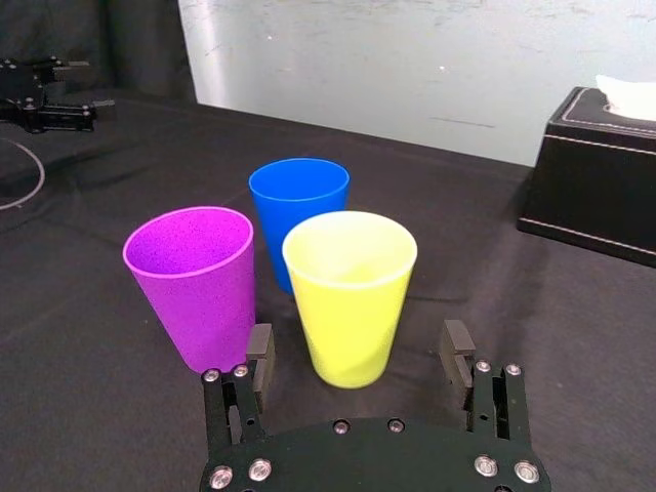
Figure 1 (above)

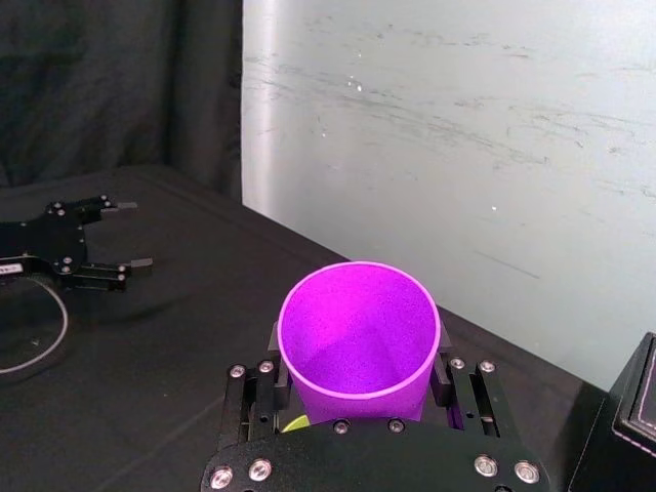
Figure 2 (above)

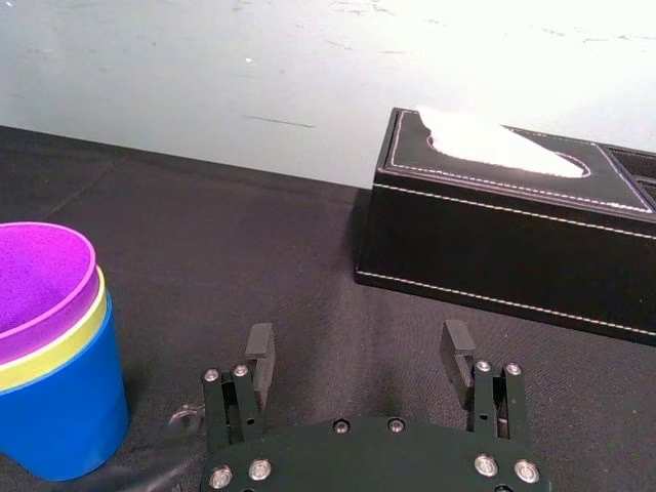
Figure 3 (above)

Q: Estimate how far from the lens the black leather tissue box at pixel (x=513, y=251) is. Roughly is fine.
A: around 26 centimetres
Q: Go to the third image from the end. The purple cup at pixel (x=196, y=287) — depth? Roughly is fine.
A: around 18 centimetres
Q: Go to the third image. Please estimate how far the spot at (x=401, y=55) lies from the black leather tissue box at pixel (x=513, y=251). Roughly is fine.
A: around 42 centimetres
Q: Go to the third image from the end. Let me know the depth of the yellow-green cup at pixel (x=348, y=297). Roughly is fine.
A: around 17 centimetres
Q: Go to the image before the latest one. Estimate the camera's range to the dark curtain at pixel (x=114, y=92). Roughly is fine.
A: around 73 centimetres
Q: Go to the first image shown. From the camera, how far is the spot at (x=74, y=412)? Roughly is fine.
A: around 21 centimetres
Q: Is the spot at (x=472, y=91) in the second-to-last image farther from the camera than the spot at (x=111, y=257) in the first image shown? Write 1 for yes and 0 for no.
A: 1
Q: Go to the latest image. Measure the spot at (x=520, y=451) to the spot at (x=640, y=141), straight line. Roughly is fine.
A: around 65 centimetres
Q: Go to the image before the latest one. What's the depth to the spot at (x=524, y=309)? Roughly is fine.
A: around 70 centimetres
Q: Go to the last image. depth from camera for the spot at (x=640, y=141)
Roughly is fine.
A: around 58 centimetres
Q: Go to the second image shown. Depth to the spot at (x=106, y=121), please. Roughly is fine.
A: around 74 centimetres
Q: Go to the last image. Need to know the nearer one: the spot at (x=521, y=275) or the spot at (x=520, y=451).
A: the spot at (x=520, y=451)
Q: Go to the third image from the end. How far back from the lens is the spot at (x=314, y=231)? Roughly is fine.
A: around 21 centimetres
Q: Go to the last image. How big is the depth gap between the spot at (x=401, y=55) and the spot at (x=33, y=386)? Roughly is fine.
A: around 44 centimetres
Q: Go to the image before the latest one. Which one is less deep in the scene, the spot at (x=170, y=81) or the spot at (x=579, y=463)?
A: the spot at (x=579, y=463)
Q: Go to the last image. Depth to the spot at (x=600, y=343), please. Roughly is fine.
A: around 28 centimetres
